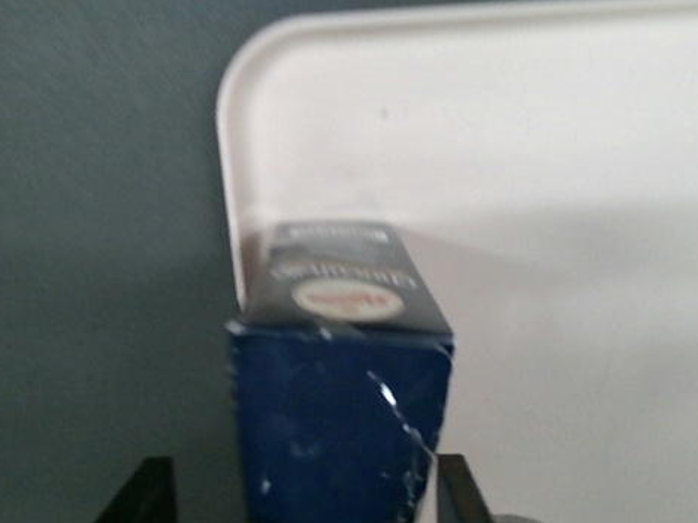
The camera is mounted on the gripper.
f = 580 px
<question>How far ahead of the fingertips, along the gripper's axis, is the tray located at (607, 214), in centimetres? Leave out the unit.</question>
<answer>5.2</answer>
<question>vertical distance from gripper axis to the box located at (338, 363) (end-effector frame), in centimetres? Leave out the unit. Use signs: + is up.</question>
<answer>4.3</answer>
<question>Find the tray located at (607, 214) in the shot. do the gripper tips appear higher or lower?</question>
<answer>lower</answer>
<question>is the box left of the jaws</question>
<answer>no</answer>
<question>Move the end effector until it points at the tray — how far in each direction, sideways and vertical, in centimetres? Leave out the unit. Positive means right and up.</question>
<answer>10.6, 6.8</answer>
